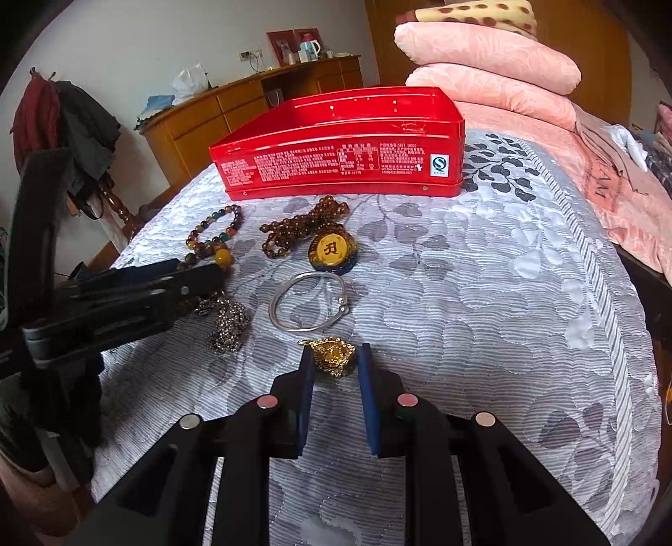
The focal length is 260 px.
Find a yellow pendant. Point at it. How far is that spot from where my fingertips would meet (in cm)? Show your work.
Where the fingertips would meet: pixel (338, 357), depth ≈ 12.9 cm
Yellow pendant: pixel (332, 355), depth ≈ 12.2 cm
Ahead = object depth - fingertip depth = 12.2 - 12.9 = -0.7 cm
Right of the fingertips ≈ -0.3 cm
Down from the fingertips ≈ -0.3 cm
Distance = √(ahead² + right² + down²) = √((-0.7)² + (-0.3)² + (-0.3)²) = 0.8 cm
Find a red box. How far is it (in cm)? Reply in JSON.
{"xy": [374, 139], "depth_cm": 17.8}
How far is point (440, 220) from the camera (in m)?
0.181
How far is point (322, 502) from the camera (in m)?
0.082
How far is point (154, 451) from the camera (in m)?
0.047
